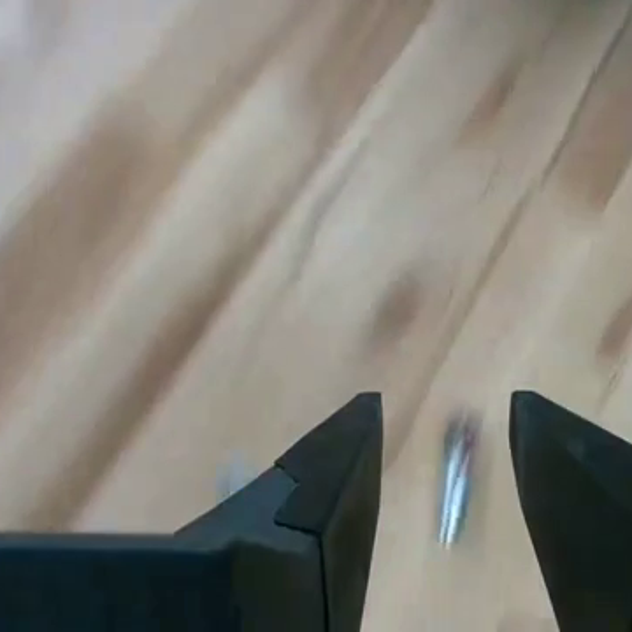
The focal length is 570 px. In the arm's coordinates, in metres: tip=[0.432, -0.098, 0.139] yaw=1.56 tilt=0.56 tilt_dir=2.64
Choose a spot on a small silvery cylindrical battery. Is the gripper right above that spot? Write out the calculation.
Small silvery cylindrical battery: pixel (455, 487)
Going straight down, the gripper lands at: (333, 408)
Gap right in the picture ≈ 0.057 m
Gap up in the picture ≈ -0.037 m
Picture right, in the arm's axes = (cos(yaw), sin(yaw)) = (cos(1.56), sin(1.56)) = (0.011, 1.000)
Picture up, in the arm's axes = (-sin(yaw), cos(yaw)) = (-1.000, 0.011)
Move = gap right × picture right + gap up × picture up = 0.057 × (0.011, 1.000) + (-0.037) × (-1.000, 0.011) = (0.038, 0.057) m
New position = tip + move = (0.432, -0.098) + (0.038, 0.057) = (0.470, -0.041) m
Length of the move = √(0.038² + 0.057²) = 0.069 m
Lined up (within 0.02 m)? 0.069 ≥ 0.02, so no
